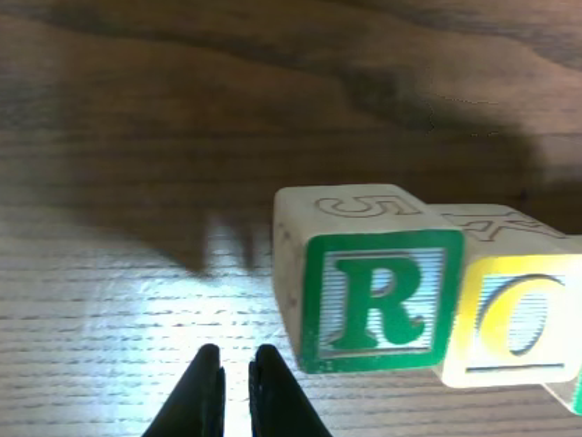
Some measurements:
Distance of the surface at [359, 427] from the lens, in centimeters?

13.8 centimetres.

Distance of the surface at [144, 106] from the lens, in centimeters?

9.5 centimetres.

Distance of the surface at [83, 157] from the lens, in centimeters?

9.5 centimetres.

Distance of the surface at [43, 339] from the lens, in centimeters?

10.8 centimetres.

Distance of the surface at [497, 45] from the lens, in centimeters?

10.7 centimetres.

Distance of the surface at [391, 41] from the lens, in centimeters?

10.1 centimetres.

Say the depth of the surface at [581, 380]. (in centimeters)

10.4 centimetres.

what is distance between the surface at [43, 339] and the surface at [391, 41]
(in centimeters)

10.9 centimetres.

